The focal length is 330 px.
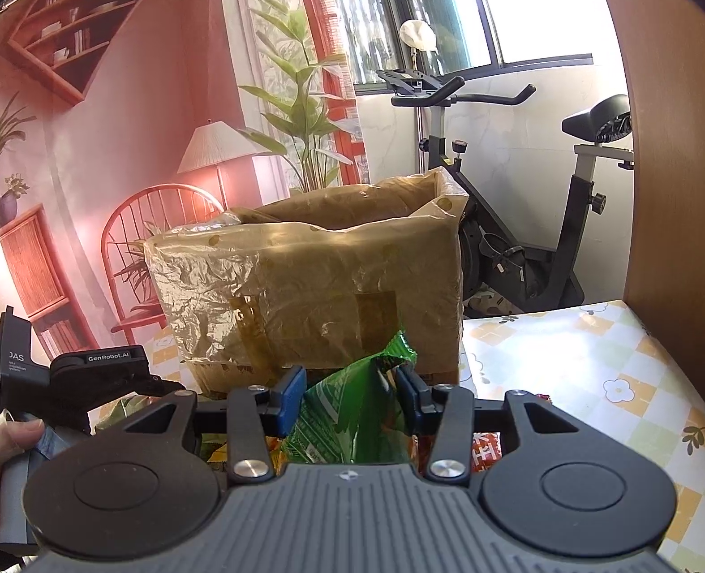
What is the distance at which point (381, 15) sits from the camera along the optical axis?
1.377 metres

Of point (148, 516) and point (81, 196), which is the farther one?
point (81, 196)

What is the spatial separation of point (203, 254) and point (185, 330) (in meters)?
0.102

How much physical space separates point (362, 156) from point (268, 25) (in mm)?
552

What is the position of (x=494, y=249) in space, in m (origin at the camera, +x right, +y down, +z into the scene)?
(0.366, -0.096, 0.807)

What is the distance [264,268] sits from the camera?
243 millimetres

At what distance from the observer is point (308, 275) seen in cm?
23.8

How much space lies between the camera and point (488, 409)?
0.276 feet

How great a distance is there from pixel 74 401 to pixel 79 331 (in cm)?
85.1

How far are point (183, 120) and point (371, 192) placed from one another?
697mm

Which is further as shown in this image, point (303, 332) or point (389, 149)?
point (389, 149)

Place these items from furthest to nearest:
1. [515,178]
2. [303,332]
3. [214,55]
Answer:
1. [515,178]
2. [214,55]
3. [303,332]

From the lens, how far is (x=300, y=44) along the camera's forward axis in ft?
2.770

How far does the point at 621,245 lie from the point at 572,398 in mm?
889

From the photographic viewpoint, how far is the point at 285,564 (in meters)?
0.033

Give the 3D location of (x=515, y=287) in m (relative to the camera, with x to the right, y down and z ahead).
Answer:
(0.509, 0.003, 0.961)

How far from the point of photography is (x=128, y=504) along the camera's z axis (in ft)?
0.125

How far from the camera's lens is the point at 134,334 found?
2.790 feet

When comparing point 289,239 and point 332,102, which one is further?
point 332,102

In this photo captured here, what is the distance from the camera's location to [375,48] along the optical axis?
1446 mm

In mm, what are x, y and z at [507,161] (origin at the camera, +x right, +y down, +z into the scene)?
(614, -497, 1157)

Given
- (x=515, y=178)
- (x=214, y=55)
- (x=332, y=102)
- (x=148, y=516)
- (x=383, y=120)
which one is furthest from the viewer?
(x=383, y=120)

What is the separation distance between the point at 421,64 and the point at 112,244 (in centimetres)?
157.7
